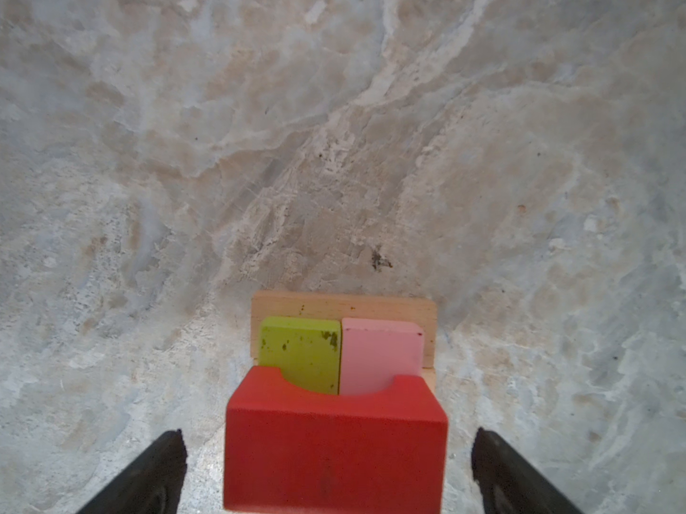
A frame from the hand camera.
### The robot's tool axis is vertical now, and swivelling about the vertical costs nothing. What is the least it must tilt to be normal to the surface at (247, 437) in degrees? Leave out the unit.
1

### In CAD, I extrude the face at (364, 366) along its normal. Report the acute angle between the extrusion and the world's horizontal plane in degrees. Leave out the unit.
88

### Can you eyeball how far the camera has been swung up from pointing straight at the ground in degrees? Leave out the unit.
3

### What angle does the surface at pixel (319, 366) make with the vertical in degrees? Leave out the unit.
89

